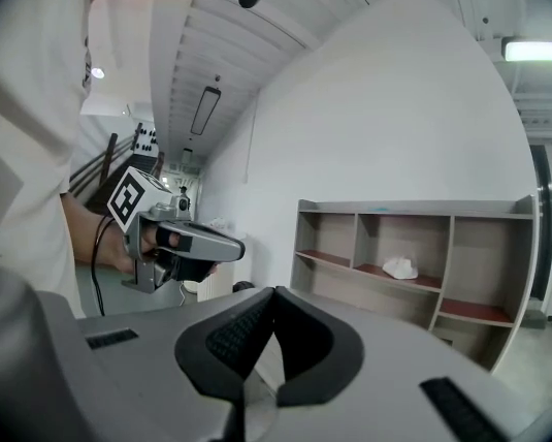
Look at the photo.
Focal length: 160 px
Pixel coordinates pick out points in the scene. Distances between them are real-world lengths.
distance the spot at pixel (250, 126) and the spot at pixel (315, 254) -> 181.0 centimetres.
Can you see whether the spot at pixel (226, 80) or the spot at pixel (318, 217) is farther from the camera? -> The spot at pixel (226, 80).
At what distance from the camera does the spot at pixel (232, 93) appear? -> 177.9 centimetres.
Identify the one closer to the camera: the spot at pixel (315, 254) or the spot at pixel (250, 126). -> The spot at pixel (315, 254).
